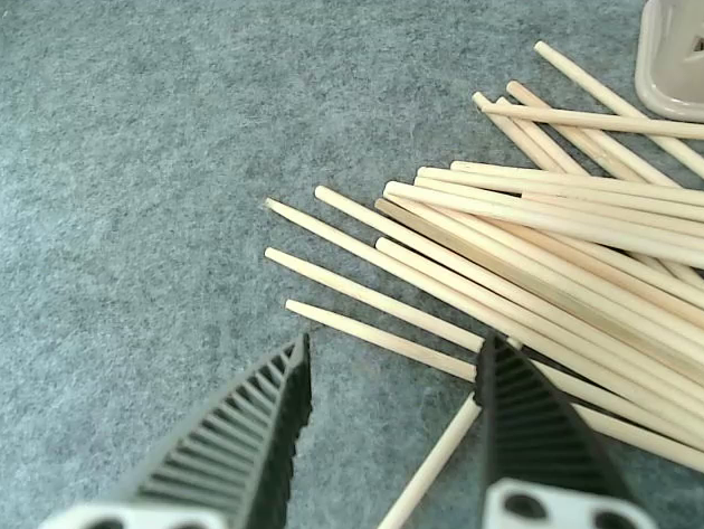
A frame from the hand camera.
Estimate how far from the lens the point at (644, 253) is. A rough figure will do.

7 in

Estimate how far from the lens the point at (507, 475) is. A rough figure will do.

3 in

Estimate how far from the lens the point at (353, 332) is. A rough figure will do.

8 in

